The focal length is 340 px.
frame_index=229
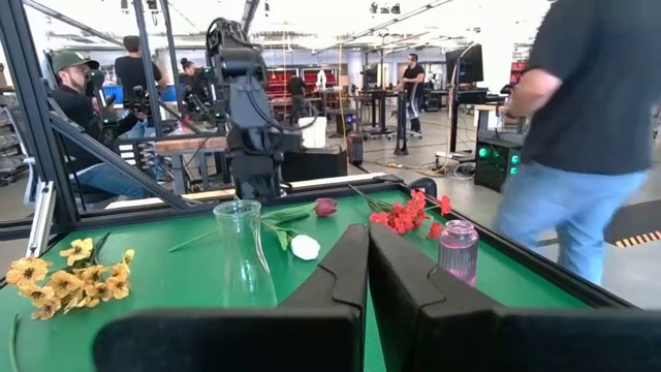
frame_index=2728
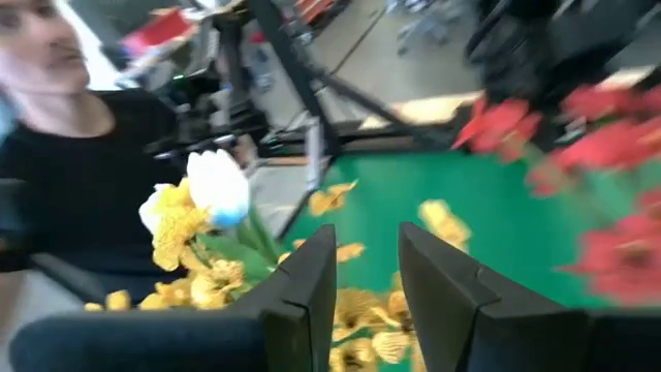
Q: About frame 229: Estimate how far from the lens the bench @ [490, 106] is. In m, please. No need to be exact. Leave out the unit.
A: 3.5
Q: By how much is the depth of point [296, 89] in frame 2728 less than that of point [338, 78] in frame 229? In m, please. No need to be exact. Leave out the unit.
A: 4.5
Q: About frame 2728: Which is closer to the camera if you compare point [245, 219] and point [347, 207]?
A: point [245, 219]
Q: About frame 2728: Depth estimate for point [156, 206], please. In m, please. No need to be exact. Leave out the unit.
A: 0.2
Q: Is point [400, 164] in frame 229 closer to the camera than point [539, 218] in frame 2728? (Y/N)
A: N.
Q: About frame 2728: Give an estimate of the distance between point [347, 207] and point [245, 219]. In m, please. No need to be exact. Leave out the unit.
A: 0.4
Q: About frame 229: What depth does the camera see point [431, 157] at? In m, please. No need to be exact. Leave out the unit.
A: 4.7
